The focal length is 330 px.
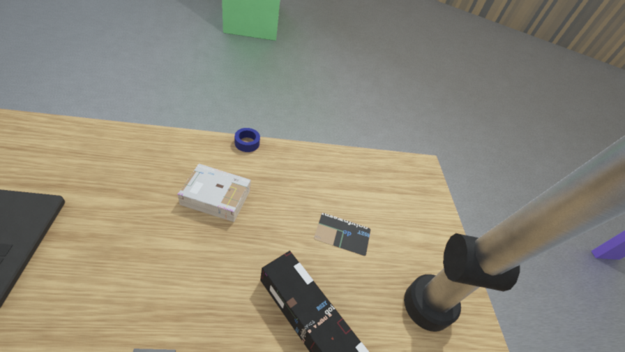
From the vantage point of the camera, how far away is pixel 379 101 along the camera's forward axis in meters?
1.994

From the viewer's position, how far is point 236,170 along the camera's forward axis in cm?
59.0

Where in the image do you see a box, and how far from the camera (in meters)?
[215, 192], 0.517 meters

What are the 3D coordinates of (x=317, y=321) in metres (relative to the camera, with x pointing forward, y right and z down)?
(0.404, 0.006, 0.176)

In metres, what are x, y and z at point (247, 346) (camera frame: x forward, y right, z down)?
(0.411, -0.080, 0.209)

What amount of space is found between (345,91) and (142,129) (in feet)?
5.033

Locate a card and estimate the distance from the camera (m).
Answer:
[342, 234], 0.540 m

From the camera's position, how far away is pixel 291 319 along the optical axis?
1.394ft

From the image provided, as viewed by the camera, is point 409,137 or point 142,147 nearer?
point 142,147

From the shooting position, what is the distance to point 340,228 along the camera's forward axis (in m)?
0.546

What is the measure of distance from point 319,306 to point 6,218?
17.23 inches

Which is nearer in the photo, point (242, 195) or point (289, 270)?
point (289, 270)

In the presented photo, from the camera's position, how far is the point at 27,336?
0.380 meters

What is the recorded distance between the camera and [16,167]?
20.44 inches

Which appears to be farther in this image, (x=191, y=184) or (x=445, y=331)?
(x=191, y=184)

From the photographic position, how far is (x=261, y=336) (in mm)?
421

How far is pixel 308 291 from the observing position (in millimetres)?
426

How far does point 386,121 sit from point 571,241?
1037mm

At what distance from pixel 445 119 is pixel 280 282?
1.828m
